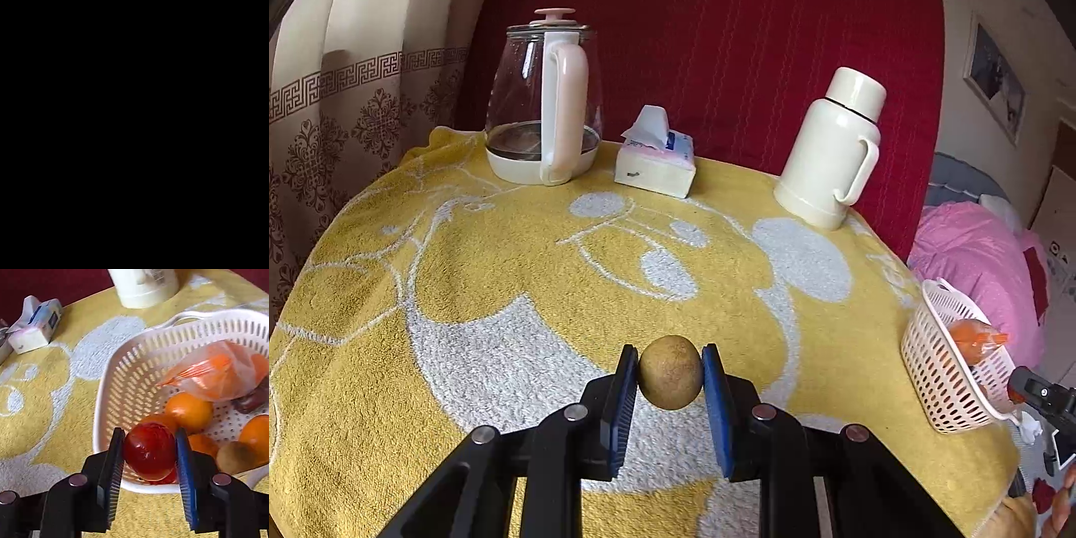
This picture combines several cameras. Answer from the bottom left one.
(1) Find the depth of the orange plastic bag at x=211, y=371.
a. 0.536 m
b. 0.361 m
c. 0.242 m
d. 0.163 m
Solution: d
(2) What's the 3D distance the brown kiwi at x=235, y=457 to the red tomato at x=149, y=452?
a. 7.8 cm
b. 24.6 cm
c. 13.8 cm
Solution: a
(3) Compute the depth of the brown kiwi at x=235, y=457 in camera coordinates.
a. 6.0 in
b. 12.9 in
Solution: a
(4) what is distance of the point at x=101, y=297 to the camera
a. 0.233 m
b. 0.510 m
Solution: b
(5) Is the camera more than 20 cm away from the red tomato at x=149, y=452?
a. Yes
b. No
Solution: b
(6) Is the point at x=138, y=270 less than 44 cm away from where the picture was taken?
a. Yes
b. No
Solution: a
